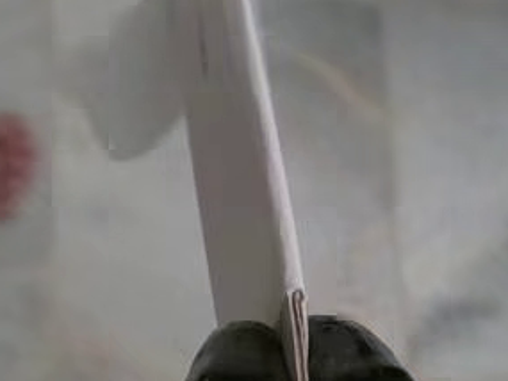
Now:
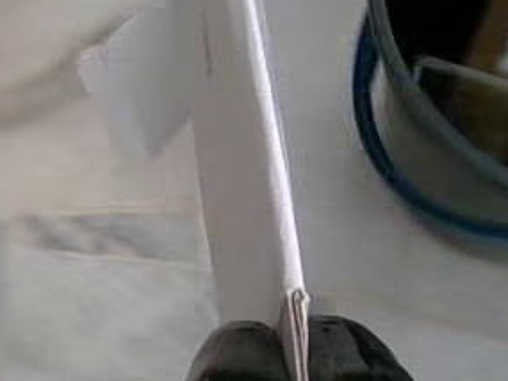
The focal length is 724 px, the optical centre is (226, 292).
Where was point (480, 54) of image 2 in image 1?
out of view
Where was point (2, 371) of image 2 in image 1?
[57, 103]
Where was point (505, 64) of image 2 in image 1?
out of view
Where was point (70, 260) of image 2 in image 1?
out of view
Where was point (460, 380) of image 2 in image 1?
out of view
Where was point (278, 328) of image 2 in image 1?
on the gripper
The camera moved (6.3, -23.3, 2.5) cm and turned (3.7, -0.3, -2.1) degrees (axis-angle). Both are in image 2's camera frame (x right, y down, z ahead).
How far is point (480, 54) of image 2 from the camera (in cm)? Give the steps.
Same point in image 1: out of view, so can't triangulate
Depth by eye ~ 58.1 cm
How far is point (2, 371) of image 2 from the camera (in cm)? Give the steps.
Same point in image 1: (57, 103)
Lens distortion: small
Corrected for the turn = (57, 103) rotated by (-3.7, 0.3, 2.1) degrees = (70, 147)
Parallax in y = 147 - 371 = -224 px
Pixels from centre = 147 - 292 = -145 px
Depth = (focal length * move down - pixels from centre * move ahead) / parallax = (724 * (-23.3) - (-145) * 2.5) / (-224) = (-16869.2 - (-362.5)) / (-224) = -16506.7 / (-224) = 73.7 cm
